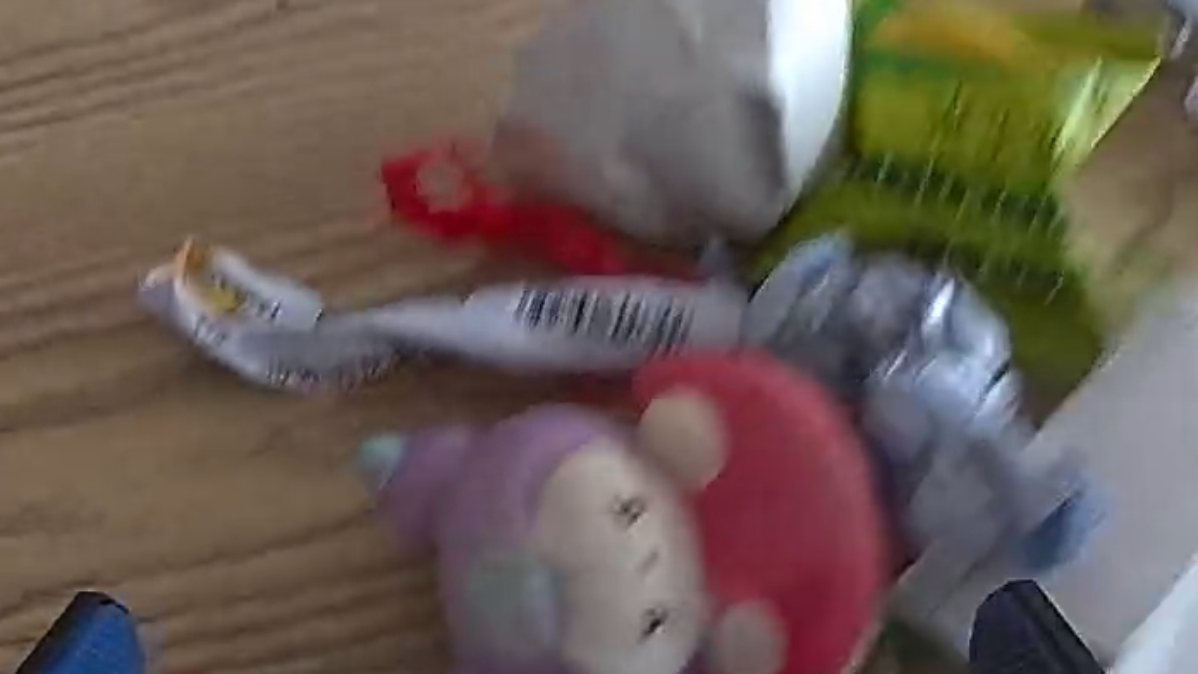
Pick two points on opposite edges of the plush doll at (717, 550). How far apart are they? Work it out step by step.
Real size: about 6.2 cm
Opposite edges: (446, 618), (878, 510)
Apparent size = sqrt((878 - 446)^2 + (618 - 510)^2) = 445 px
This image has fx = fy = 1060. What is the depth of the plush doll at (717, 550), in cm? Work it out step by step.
Depth = focal length * real size / apparent size = 1060 * 6.2 / 445 = 14.8 cm
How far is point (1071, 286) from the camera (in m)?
0.189
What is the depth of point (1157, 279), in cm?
22.8
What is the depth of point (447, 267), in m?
0.217
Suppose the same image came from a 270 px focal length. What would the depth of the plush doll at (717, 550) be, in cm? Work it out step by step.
Depth = focal length * real size / apparent size = 270 * 6.2 / 445 = 3.8 cm
